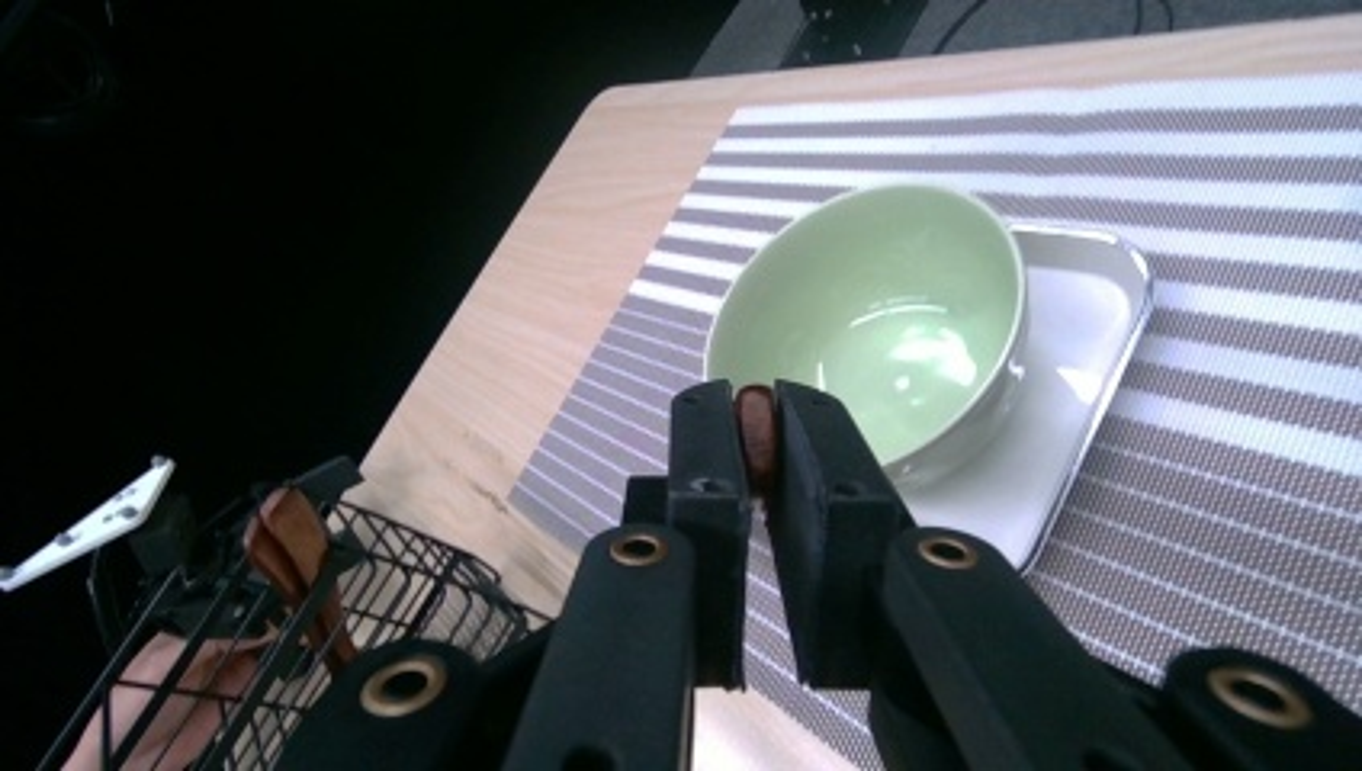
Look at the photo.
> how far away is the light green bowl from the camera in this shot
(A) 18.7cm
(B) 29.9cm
(B) 29.9cm
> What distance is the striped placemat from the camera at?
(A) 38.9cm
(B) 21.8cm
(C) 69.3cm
(B) 21.8cm
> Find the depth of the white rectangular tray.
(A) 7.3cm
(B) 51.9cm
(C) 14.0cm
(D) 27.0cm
(D) 27.0cm
